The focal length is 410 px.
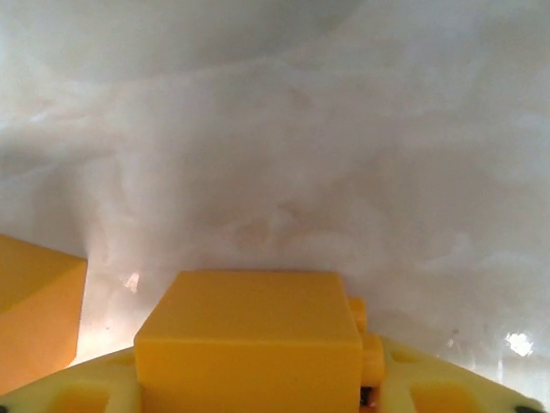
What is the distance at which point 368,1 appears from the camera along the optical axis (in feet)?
0.28

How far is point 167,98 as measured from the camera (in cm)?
9.4

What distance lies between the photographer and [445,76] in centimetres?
8.6

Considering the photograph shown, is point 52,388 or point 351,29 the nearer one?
point 52,388

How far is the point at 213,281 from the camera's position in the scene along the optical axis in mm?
93

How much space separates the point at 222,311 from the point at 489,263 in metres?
0.06

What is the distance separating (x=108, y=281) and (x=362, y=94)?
0.260 feet

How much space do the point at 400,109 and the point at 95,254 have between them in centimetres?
8.4

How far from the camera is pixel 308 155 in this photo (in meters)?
0.09

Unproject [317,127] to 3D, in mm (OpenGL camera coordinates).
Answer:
(9, 18, -92)

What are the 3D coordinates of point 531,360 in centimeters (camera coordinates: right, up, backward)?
(6.0, -3.6, -9.7)

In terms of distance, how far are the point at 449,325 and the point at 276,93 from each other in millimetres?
68

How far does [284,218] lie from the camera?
97mm

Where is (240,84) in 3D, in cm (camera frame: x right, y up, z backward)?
(-0.8, 2.8, -9.2)

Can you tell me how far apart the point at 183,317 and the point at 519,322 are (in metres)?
0.08

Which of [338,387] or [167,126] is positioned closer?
[338,387]

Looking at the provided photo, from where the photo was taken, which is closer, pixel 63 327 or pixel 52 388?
pixel 52 388

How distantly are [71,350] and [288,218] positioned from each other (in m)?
0.07

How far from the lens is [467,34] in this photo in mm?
84

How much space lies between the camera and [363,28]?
0.283 feet

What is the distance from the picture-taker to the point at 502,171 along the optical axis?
3.50 inches
